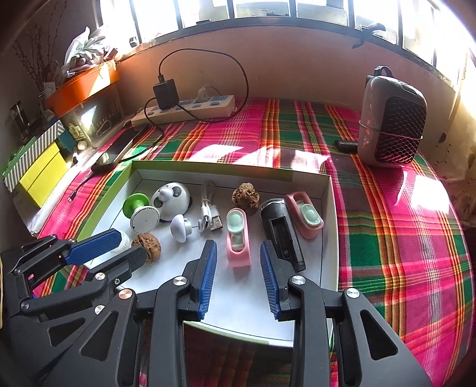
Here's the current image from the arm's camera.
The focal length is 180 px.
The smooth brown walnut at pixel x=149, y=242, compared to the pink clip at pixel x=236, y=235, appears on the left side in the image.
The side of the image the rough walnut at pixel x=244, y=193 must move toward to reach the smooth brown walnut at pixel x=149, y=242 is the left.
